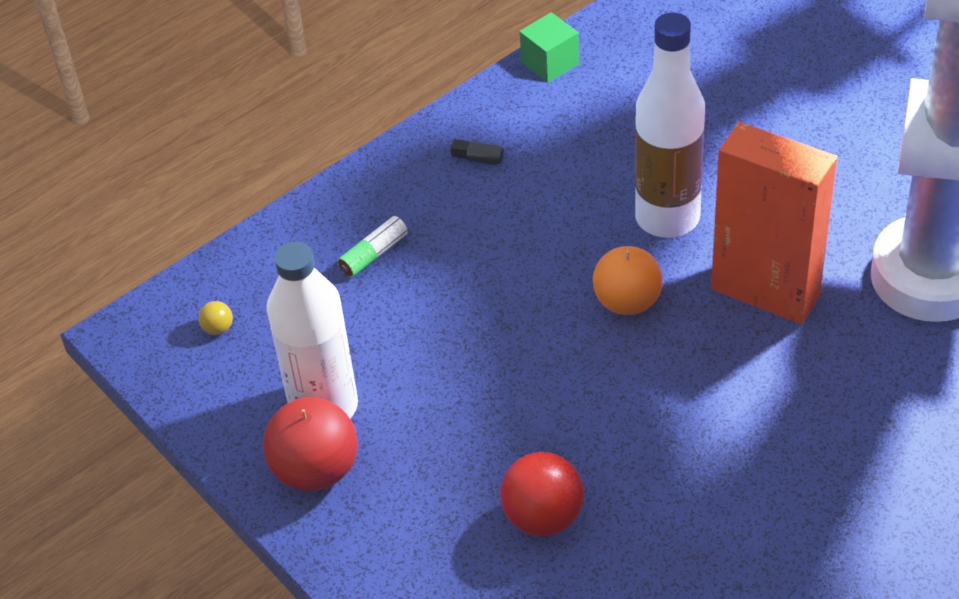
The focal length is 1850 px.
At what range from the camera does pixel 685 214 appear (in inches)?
66.14

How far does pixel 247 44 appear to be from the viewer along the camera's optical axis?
315.7 centimetres

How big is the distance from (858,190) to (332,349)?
538mm

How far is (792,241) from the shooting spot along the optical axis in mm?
1552

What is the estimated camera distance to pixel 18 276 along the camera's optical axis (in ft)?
9.316

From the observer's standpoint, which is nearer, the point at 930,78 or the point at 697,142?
the point at 930,78

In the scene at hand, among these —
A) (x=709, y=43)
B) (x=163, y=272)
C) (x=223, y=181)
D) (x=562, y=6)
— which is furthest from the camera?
(x=562, y=6)

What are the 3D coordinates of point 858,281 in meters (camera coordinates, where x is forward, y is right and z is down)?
(1.651, 0.337, -0.016)

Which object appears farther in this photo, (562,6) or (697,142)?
(562,6)

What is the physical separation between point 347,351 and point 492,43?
5.447 feet

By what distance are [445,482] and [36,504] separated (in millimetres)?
1186

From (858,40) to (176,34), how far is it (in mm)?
1617

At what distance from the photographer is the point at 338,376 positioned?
1.535 metres

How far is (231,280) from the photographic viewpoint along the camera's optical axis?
1.696m

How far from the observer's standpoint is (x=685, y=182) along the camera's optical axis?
5.405 feet

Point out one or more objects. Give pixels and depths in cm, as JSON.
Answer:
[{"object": "bottle", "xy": [309, 331], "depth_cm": 147.8}]

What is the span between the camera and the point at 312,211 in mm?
1747

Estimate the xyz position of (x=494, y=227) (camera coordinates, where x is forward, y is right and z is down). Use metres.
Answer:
(1.720, 0.014, -0.067)
